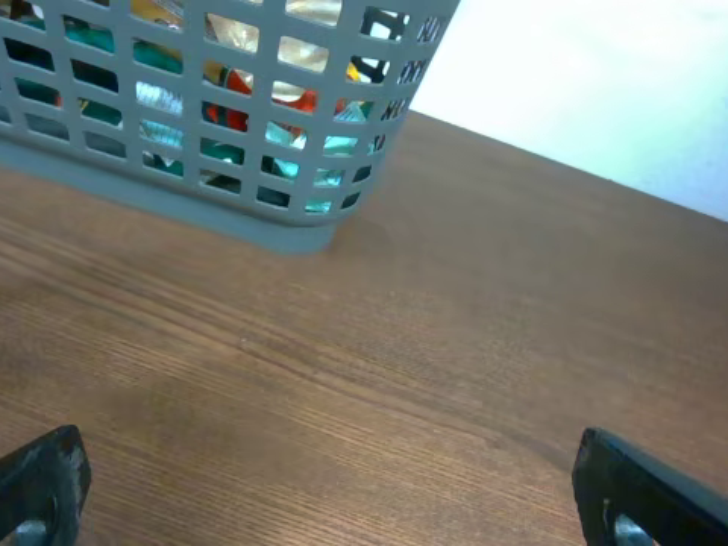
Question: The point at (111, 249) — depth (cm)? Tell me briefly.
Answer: Roughly 30.1 centimeters.

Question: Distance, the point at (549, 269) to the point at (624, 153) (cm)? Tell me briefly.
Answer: Estimated: 25.1 centimeters.

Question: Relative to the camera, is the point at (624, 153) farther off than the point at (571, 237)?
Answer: Yes

